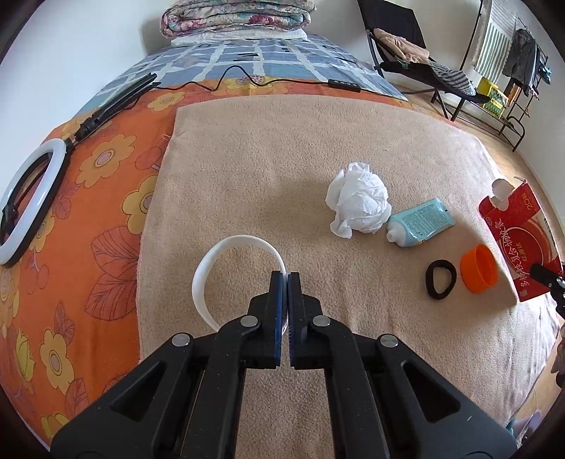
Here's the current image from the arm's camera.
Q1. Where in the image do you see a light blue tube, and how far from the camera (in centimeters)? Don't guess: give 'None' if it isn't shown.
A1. column 418, row 222, 17.2 centimetres

